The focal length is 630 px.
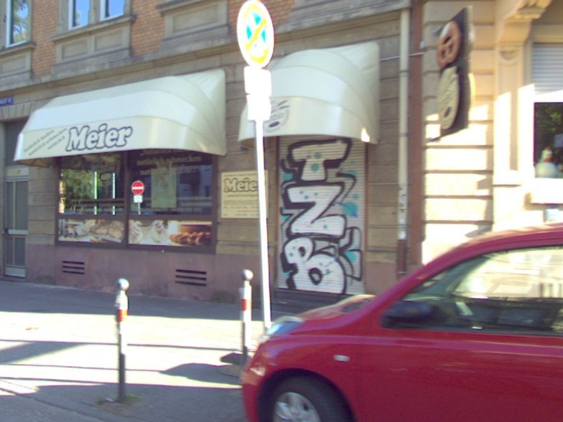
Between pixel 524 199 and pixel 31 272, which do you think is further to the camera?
pixel 31 272

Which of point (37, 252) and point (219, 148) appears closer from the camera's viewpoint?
point (219, 148)

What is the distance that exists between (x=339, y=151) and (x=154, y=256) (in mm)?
3854

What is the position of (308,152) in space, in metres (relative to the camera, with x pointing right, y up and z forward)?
(0.37, 0.87, 9.91)

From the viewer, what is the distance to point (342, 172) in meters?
9.57

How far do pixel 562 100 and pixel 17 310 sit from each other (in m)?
8.55

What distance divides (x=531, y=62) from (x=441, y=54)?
1214mm

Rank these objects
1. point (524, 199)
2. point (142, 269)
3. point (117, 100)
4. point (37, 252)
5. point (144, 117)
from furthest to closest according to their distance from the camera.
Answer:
1. point (37, 252)
2. point (142, 269)
3. point (117, 100)
4. point (144, 117)
5. point (524, 199)

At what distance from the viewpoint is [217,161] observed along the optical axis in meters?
10.7

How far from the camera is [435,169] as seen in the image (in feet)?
29.2

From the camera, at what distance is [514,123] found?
354 inches

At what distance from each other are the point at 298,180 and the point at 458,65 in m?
2.94

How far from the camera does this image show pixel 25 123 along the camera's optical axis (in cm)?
1359

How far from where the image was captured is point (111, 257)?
11804 millimetres

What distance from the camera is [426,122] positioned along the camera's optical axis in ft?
29.7

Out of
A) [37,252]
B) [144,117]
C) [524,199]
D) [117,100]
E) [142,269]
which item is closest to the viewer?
[524,199]

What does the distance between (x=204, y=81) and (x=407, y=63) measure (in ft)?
10.6

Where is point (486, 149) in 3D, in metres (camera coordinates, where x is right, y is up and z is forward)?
(2.58, 0.77, 8.94)

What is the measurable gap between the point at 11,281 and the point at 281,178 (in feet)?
23.7

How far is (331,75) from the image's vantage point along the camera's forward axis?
28.4 feet

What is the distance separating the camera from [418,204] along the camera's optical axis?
29.8ft

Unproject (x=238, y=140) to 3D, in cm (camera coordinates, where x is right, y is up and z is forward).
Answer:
(-72, 114, 1049)
